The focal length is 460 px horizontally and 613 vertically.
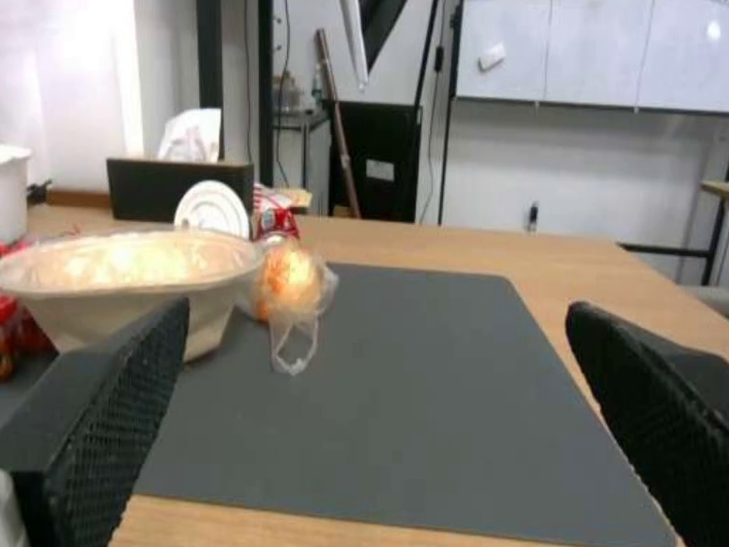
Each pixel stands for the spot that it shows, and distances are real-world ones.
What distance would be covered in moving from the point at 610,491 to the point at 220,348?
30.8cm

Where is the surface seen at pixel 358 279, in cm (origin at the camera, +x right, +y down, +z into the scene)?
(-0.8, 0.6, 58.3)

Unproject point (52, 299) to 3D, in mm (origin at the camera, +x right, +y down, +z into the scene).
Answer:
(-218, 14, 306)

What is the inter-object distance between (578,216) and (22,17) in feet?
9.786

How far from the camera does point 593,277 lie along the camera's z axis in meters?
0.637

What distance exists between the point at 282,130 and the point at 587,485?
1.673 meters

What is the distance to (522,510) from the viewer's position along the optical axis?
266mm

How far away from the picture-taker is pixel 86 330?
0.329 meters

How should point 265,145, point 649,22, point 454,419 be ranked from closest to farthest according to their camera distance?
point 454,419
point 265,145
point 649,22

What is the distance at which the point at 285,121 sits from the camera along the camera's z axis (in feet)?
5.866

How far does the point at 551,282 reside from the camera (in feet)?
1.987

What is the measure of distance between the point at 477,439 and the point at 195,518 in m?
0.187

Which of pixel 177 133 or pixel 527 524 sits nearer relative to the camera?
pixel 527 524

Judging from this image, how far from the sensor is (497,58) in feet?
8.116

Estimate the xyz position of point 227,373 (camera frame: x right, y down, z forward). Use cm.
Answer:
(-11.4, 6.2, 37.2)

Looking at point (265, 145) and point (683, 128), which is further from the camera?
point (683, 128)

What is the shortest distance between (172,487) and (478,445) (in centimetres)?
19.8

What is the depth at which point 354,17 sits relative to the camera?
125.4 centimetres

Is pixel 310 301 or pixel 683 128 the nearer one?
pixel 310 301

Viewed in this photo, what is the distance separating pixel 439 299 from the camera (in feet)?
1.768

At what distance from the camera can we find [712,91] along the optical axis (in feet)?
8.143

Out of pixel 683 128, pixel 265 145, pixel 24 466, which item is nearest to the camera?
pixel 24 466

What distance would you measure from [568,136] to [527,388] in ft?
9.355
